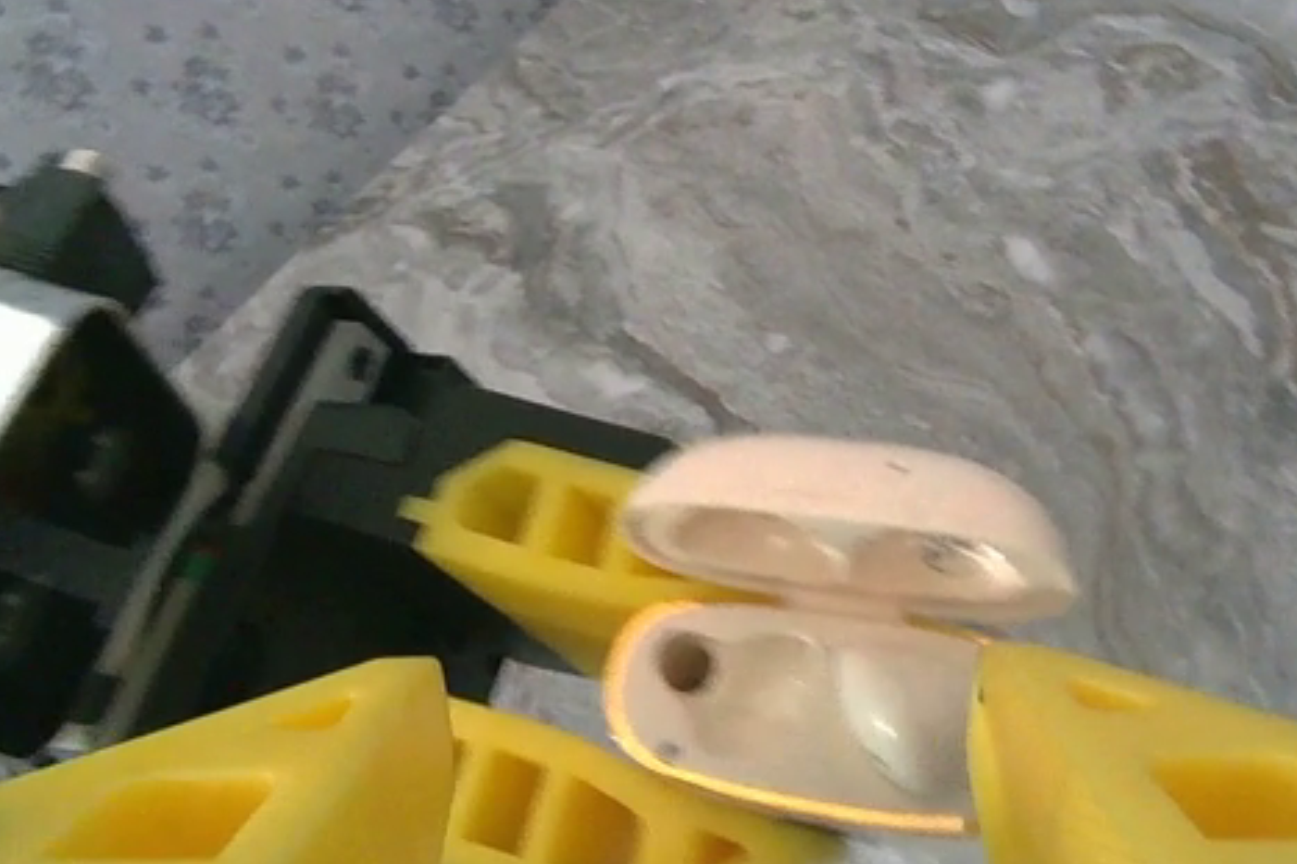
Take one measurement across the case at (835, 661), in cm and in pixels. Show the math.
Physical span ≈ 4.1 cm
Endpoints: (817, 819), (862, 444)
Span in pixels = √((862 − 817)² + (819 − 444)²) = 378 px
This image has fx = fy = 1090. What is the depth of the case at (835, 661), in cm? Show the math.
Depth = focal length × physical span / span in pixels = 1090 × 4.1 / 378 = 11.8 cm
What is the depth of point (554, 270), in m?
0.584
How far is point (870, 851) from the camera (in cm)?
33.5
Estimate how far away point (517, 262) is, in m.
0.602
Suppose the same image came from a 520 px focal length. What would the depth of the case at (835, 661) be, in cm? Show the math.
Depth = focal length × physical span / span in pixels = 520 × 4.1 / 378 = 5.6 cm
